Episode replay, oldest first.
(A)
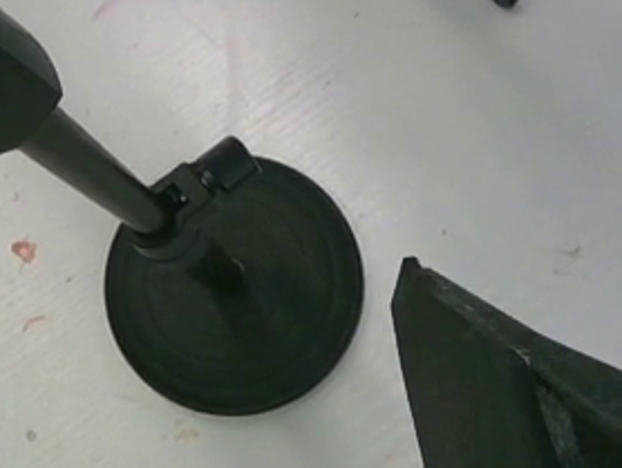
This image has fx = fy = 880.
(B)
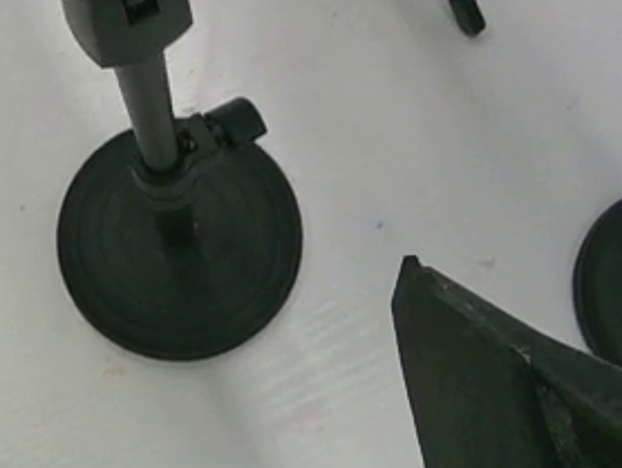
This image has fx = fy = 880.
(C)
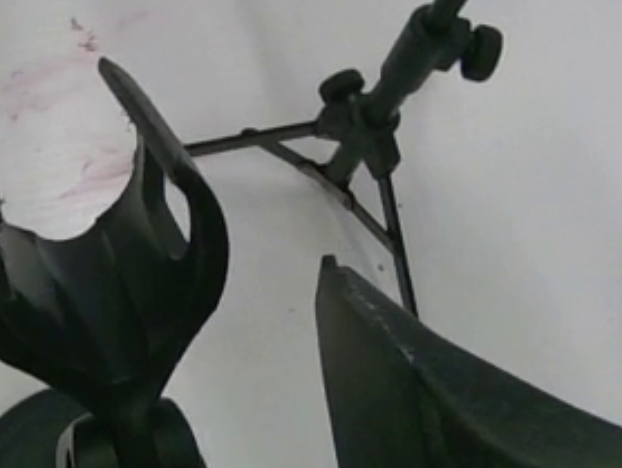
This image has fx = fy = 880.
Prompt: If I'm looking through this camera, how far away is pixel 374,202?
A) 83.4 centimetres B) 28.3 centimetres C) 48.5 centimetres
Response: C

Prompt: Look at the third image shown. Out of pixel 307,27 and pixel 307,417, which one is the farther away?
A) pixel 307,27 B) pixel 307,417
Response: A

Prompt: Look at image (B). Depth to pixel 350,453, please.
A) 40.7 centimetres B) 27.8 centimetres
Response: A

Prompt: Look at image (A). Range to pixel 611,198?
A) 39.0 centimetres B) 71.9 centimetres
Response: A

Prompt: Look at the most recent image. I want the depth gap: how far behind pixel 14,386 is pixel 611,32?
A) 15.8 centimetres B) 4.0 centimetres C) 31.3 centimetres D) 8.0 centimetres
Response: A

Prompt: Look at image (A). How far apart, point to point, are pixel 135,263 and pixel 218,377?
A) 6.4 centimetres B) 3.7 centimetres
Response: A

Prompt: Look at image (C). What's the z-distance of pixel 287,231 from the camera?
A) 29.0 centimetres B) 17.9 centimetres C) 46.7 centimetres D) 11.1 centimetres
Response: C

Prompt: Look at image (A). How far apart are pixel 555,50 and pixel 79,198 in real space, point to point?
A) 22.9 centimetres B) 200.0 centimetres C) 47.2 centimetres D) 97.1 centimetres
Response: A

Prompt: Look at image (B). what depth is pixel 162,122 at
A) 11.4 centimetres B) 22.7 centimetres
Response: B

